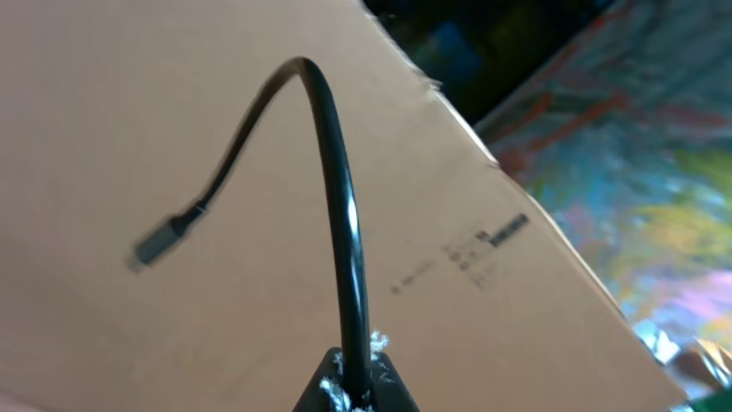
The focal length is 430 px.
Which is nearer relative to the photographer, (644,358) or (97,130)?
(97,130)

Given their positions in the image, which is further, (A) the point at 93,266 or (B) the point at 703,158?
(B) the point at 703,158

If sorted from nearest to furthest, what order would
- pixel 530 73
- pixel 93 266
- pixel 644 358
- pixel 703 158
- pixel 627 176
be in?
pixel 93 266 → pixel 644 358 → pixel 703 158 → pixel 627 176 → pixel 530 73

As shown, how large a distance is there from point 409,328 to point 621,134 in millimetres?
1274

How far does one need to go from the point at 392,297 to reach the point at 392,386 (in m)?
0.600

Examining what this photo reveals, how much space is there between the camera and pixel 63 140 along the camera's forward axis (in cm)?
50.2

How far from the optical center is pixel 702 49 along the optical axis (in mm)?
1543

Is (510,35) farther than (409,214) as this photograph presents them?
Yes

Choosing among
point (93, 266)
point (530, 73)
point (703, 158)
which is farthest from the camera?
point (530, 73)

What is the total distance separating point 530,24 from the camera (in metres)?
2.421

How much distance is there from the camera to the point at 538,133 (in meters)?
1.894

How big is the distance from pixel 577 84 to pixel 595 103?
213mm

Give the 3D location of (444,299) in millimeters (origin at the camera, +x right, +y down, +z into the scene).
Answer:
(123, 148, 677)

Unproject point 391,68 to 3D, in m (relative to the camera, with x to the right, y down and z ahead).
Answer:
(0.030, -0.164, 0.521)

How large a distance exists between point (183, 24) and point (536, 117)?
182.6 centimetres

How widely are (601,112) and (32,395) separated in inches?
74.60

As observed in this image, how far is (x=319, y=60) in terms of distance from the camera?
0.506 meters

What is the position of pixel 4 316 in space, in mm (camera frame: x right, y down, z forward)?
(-500, 153, 584)

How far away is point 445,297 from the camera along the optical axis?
675mm

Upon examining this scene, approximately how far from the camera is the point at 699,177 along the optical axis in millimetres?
1219

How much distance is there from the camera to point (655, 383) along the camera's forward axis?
828 millimetres

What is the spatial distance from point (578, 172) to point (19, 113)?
1.589 metres

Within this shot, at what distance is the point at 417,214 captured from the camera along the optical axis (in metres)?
0.608
